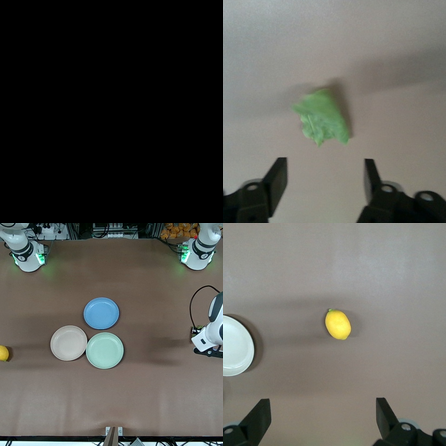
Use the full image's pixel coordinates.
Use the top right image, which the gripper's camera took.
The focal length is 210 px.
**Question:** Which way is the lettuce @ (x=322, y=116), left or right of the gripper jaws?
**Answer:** My answer: left.

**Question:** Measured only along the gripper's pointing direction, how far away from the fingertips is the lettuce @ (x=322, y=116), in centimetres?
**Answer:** Roughly 14.3 centimetres.

